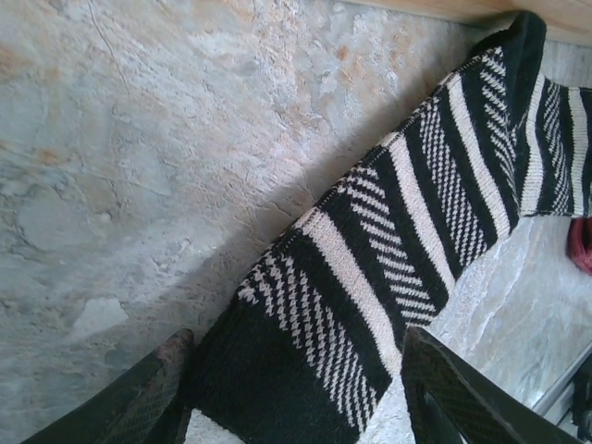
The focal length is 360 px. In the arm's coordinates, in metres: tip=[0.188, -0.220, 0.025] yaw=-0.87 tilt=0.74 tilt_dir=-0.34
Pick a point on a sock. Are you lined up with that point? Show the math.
Sock: pixel (297, 365)
Going straight down, the gripper lands at: (278, 336)
Error right in the picture ≈ 0.006 m
Error up in the picture ≈ -0.010 m
Picture right, in the arm's axes = (cos(yaw), sin(yaw)) = (cos(-0.87), sin(-0.87)) = (0.645, -0.764)
Picture up, in the arm's axes = (-sin(yaw), cos(yaw)) = (0.764, 0.645)
Move = error right * picture right + error up * picture up = 0.006 * (0.645, -0.764) + (-0.010) * (0.764, 0.645) = (-0.004, -0.011) m
New position = tip + move = (0.188, -0.220) + (-0.004, -0.011) = (0.184, -0.231) m
Length of the move = sqrt((-0.004)^2 + (-0.011)^2) = 0.012 m
Lined up (within 0.02 m)? 0.012 < 0.02, so yes
